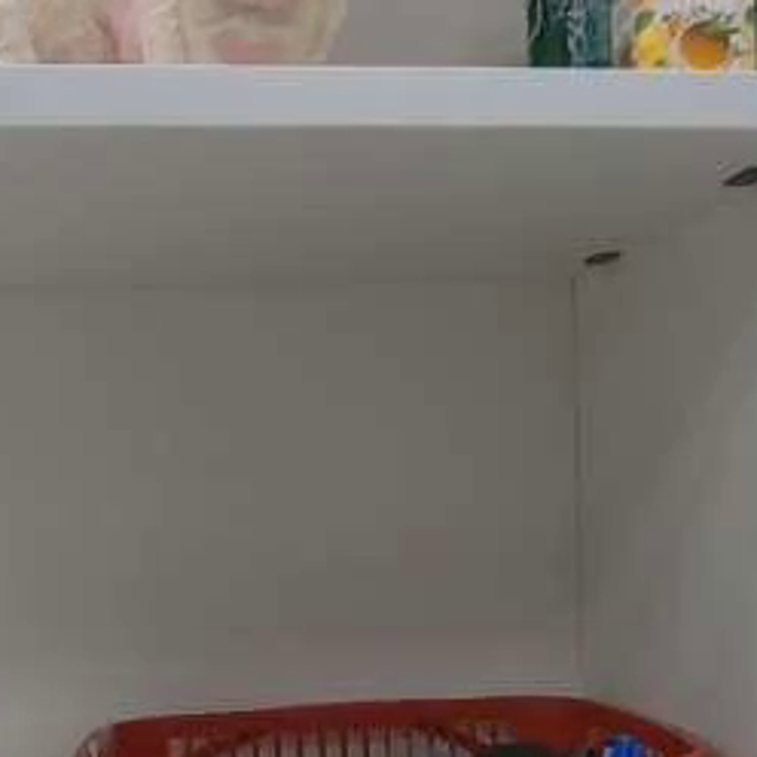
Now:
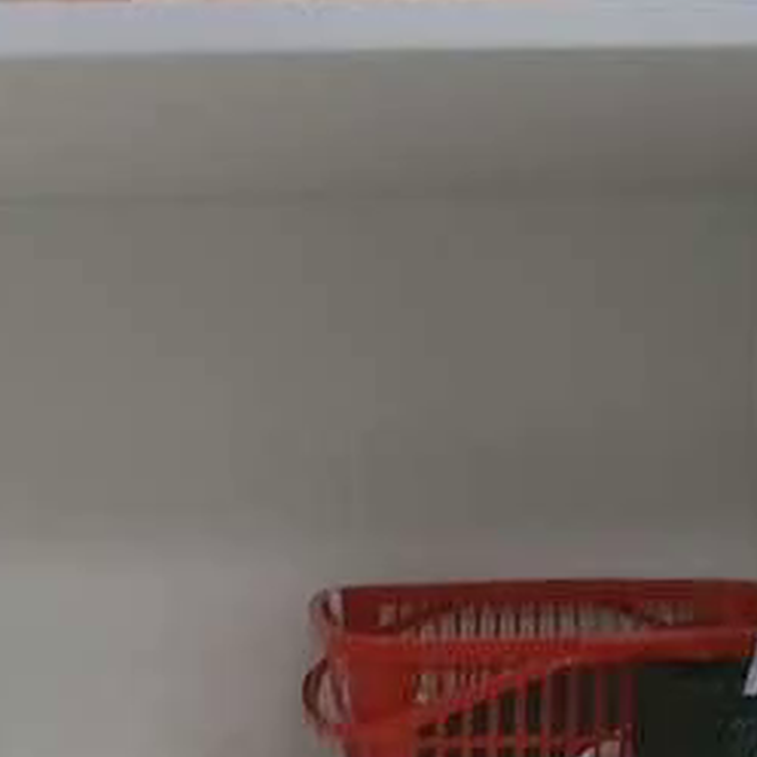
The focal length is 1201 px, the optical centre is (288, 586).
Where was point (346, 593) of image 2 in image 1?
[123, 733]
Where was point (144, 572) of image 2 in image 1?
out of view
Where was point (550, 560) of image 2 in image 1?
[357, 681]
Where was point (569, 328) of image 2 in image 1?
[367, 428]
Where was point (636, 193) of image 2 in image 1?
[433, 285]
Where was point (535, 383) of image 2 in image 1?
[333, 488]
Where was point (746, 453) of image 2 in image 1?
[561, 558]
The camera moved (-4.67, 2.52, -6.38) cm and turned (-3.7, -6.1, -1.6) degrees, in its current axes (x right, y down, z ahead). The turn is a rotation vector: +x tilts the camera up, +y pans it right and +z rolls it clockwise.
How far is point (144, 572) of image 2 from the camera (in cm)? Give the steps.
In image 1: out of view, so can't triangulate
Depth by eye ≈ 65.7 cm
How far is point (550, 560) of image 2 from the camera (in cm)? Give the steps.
In image 1: (357, 681)
Lens distortion: small
Without the rotation = (357, 681) rotated by (3.7, 6.1, 1.6) degrees = (485, 608)
Shift in x = 485 - 550 = -65 px
Pixels from centre = 485 - 288 = 197 px
Depth = (focal length · move right - pixels from centre · move ahead) / shift = (1201 · (-4.67) - 197 · (-6.38)) / (-65) = (-5608.67 - (-1256.86)) / (-65) = -4351.81 / (-65) = 67.0 cm
